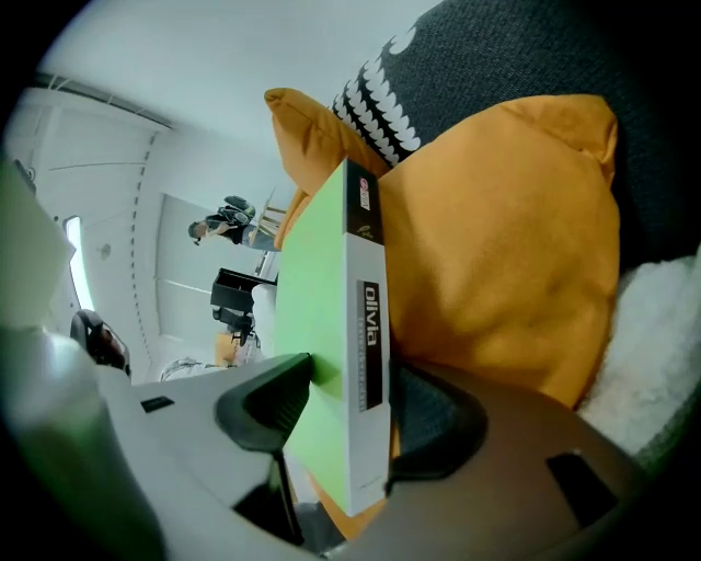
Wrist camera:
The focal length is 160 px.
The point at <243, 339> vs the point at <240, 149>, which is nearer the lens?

The point at <240, 149>.

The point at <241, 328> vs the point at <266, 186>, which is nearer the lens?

The point at <266, 186>.

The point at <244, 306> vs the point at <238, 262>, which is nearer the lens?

The point at <244, 306>.

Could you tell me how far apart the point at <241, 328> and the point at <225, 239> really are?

Roughly 5.3 ft.

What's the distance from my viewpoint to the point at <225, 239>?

Roughly 7.7 ft.

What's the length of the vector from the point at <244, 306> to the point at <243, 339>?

Roughly 4.4 ft.

